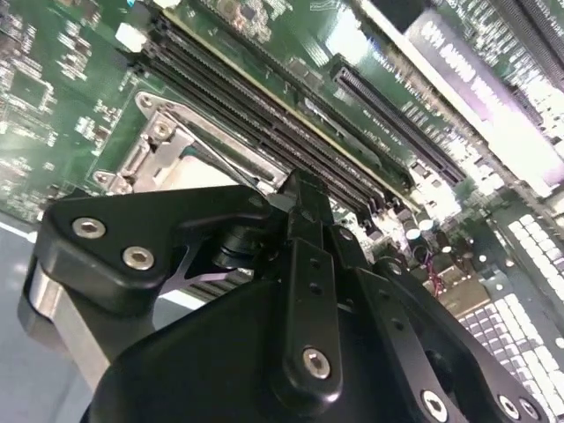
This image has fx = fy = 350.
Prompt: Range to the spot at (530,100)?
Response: Around 16.3 cm.

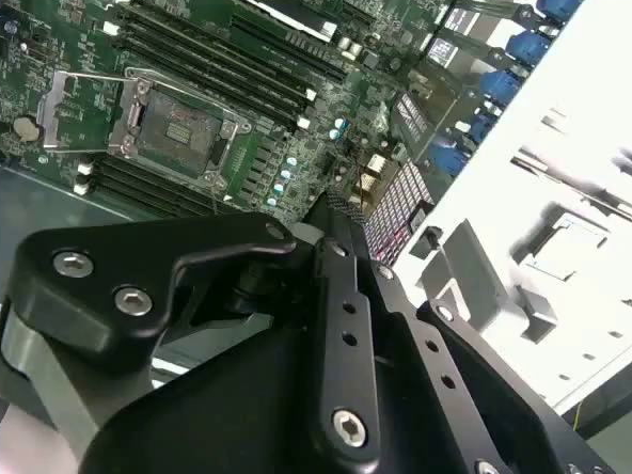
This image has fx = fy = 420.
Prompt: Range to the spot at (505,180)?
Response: Around 37.0 cm.

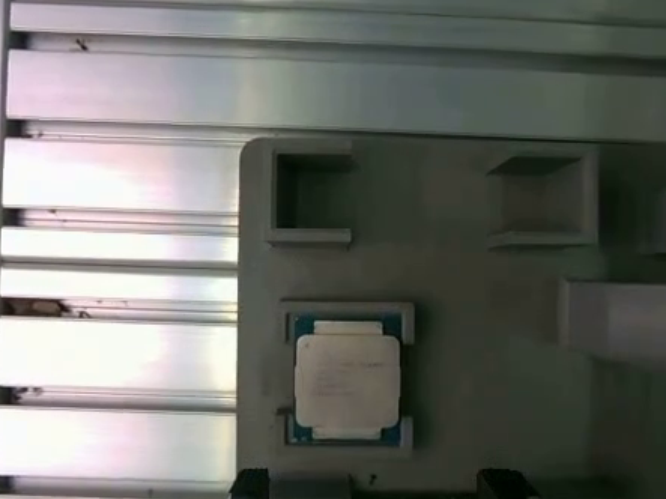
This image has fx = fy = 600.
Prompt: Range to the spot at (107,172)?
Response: Around 26.5 cm.

